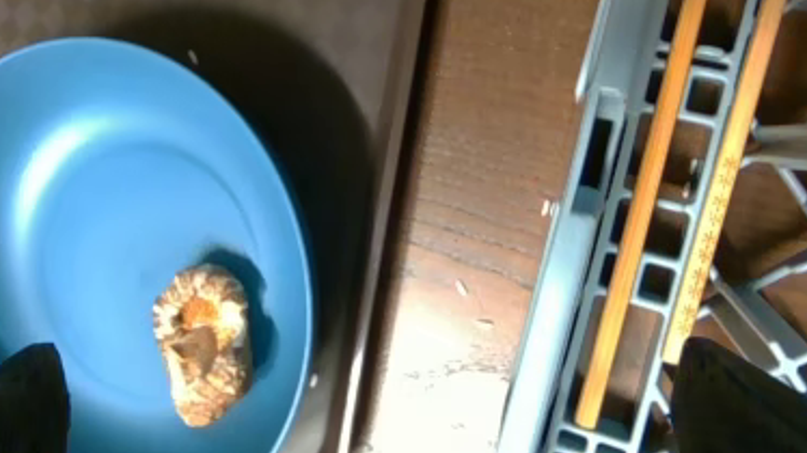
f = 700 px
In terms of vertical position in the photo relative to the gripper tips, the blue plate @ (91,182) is further up.
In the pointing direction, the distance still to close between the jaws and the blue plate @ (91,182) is 21.3 centimetres.
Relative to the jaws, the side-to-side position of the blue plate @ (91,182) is 13.2 centimetres to the left.
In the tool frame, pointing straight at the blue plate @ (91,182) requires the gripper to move down.
